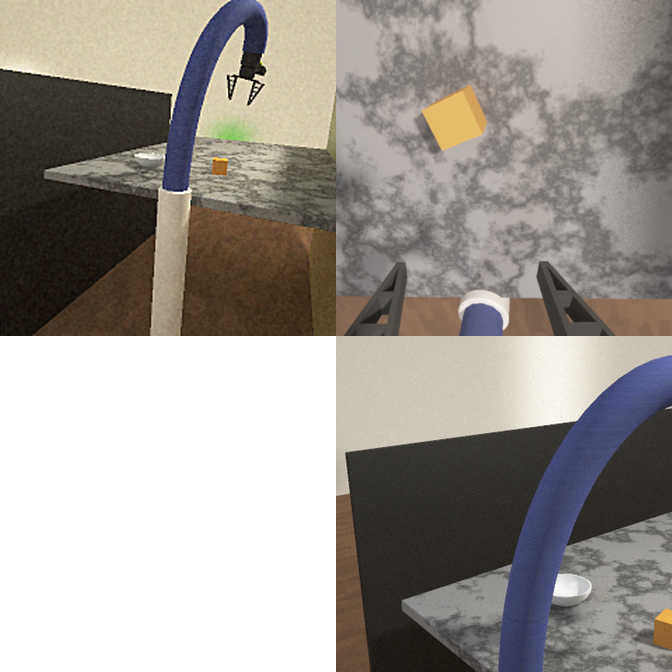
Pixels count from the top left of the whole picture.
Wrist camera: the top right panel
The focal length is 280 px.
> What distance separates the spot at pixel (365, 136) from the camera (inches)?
Depth: 15.5 in.
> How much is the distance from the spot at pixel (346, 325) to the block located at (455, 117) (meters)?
They're about 2.251 m apart.
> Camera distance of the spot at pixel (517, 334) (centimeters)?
About 174.7 cm.
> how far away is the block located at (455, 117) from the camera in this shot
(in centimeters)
Looks like 32.2 cm.
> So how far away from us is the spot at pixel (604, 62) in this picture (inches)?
Roughly 13.6 in.
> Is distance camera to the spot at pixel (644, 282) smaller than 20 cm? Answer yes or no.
No
